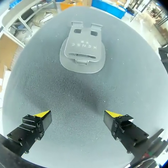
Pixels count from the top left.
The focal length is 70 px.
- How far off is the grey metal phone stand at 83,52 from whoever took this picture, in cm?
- roughly 10.8 centimeters
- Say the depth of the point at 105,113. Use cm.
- roughly 10.2 centimeters
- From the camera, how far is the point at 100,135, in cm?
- roughly 12.4 centimeters
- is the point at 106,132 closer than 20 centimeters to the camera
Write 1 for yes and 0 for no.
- 1
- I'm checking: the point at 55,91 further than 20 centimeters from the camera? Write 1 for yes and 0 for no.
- 0
